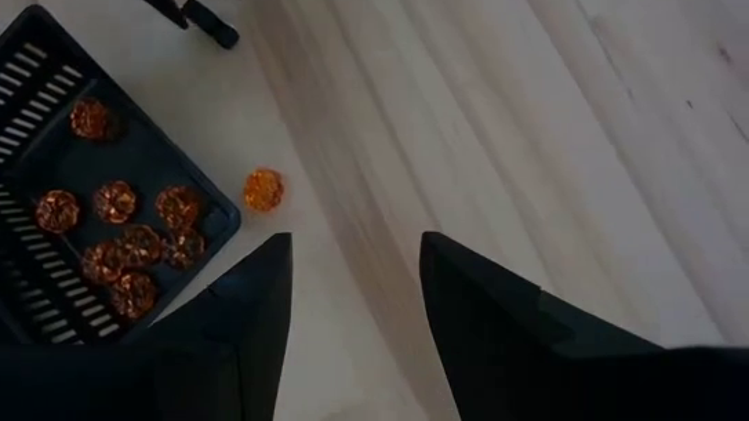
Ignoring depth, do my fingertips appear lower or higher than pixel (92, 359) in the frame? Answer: In the frame, the fingertips appear higher than pixel (92, 359).
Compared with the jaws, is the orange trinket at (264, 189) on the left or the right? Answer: Going by the photo, left.
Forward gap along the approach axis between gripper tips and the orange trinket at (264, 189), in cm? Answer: I'd say 12.3cm.
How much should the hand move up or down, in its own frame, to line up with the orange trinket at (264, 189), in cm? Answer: Move the gripper 3.3cm down.
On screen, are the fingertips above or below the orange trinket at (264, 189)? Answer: In the 2D image, the fingertips are below the orange trinket at (264, 189).
